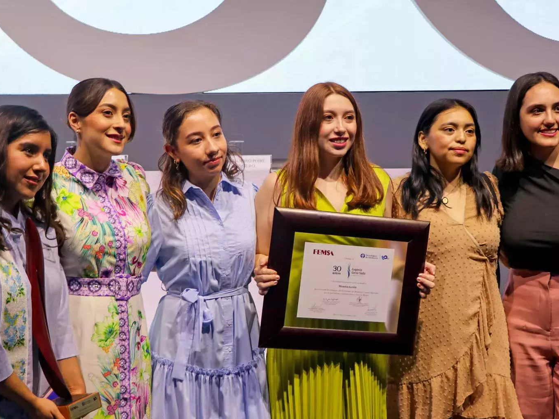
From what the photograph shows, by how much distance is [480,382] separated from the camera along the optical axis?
2266 mm

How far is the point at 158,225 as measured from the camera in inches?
90.9

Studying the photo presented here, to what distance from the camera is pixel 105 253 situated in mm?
2105

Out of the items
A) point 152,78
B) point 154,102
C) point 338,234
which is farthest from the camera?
point 154,102

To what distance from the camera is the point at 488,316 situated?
2367 millimetres

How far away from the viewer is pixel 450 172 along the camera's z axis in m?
2.48

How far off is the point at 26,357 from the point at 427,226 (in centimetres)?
128

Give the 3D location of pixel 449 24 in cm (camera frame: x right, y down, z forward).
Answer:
(110, -119, 413)

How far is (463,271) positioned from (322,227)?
1.98 feet

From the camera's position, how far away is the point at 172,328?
2.23 meters

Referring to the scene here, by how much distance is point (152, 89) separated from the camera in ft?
13.3

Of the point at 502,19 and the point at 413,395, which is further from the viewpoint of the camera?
the point at 502,19

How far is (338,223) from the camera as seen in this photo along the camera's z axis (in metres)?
2.09

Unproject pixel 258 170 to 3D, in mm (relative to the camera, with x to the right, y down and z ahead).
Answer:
(-116, -215, 3567)

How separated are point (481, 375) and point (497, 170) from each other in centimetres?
86

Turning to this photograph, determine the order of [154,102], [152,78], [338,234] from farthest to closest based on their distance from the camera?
[154,102] > [152,78] > [338,234]

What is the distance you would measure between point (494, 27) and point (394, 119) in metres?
1.22

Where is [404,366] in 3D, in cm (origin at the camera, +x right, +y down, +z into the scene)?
(46, 58, 235)

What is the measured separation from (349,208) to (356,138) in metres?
0.27

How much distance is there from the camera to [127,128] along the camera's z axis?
2267 millimetres

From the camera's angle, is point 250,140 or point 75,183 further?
point 250,140

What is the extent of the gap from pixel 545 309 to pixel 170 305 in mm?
1396

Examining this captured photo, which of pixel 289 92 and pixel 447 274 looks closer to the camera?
pixel 447 274
